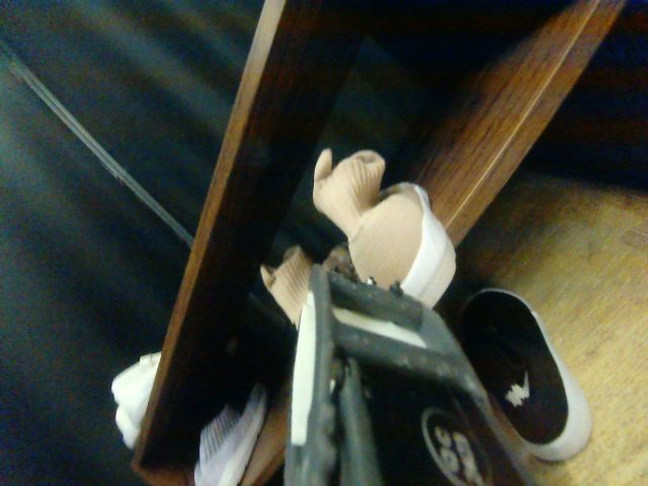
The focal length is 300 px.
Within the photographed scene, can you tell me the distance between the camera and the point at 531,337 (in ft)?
0.672

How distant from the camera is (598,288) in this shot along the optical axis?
184 millimetres

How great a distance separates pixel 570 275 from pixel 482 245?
0.298 feet

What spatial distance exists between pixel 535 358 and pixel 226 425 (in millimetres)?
287

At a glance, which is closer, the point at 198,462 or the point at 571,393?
the point at 571,393

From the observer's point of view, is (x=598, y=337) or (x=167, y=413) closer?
(x=598, y=337)

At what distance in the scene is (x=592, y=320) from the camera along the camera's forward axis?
0.586 ft

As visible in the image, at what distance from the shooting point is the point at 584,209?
0.709 ft

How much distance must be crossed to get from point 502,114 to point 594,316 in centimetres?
14.0

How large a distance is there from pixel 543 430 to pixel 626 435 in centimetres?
4.0

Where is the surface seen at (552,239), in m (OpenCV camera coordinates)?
(0.198, 0.012, 0.228)

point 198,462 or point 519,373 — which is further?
point 198,462

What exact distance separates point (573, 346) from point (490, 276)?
0.088 meters

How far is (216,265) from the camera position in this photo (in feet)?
0.764

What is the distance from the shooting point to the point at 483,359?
0.228 metres

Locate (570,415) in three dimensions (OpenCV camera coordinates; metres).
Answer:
(0.151, 0.107, 0.160)

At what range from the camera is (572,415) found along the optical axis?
16.0cm

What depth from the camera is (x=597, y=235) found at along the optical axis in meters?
0.199

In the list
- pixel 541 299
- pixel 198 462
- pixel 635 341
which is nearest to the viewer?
pixel 635 341

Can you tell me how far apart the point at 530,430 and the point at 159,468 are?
347 mm

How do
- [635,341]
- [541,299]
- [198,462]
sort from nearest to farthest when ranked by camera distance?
[635,341]
[541,299]
[198,462]

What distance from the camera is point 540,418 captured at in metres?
0.174

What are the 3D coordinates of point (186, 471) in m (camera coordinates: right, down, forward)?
(-0.123, 0.267, 0.318)
